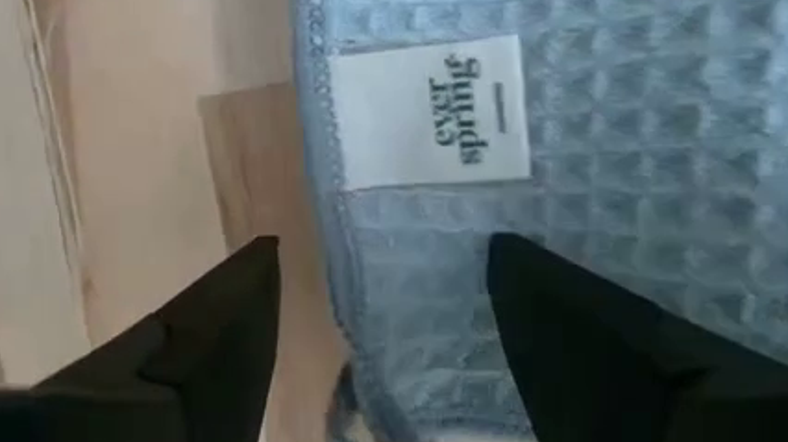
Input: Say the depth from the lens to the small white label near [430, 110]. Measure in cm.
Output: About 11.0 cm
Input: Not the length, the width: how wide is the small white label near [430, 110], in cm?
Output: About 3.4 cm
